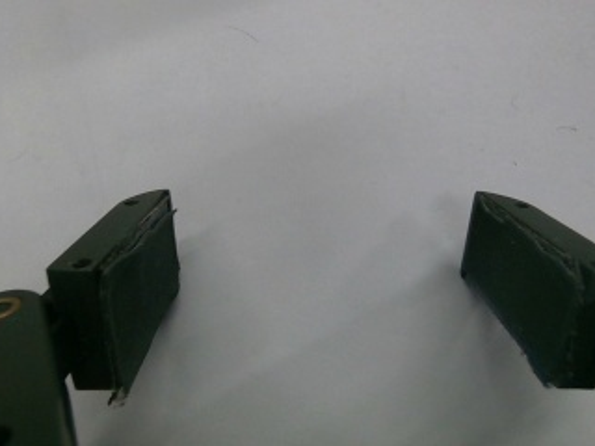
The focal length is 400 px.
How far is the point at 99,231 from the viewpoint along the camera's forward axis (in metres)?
0.072

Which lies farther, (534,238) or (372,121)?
(372,121)

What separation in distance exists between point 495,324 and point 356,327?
35 mm

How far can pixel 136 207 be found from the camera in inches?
3.18

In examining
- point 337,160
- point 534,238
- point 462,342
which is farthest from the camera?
point 337,160

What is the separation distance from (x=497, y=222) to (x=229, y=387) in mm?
67

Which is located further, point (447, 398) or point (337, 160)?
point (337, 160)

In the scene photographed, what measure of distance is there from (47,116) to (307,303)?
0.333ft

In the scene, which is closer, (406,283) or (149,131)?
(406,283)

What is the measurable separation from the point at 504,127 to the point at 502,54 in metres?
0.036

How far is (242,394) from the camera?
89 millimetres

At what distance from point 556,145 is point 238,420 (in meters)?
0.123

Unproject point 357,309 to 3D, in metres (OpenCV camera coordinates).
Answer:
(0.015, 0.021, 0.100)

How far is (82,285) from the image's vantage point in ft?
0.200

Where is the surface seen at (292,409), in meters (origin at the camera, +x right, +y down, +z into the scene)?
(-0.001, 0.041, 0.088)

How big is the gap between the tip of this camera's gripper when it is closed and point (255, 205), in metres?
0.024

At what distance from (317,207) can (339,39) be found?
7.2 centimetres

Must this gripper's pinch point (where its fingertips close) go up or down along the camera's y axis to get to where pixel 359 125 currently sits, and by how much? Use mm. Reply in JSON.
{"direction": "up", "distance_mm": 38}

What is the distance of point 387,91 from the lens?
13.6cm

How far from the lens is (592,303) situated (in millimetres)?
64

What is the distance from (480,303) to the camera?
10.2cm

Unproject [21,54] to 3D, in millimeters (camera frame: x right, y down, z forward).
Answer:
(-97, -59, 139)

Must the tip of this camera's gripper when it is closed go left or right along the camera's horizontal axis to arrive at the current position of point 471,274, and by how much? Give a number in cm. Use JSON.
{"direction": "right", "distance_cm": 3.3}

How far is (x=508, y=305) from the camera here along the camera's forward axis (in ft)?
0.263

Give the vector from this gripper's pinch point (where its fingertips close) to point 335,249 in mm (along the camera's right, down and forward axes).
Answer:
(0, 1, -5)

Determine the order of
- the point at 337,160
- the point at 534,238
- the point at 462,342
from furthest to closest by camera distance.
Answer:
the point at 337,160 > the point at 462,342 > the point at 534,238

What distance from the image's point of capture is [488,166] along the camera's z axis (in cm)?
12.2
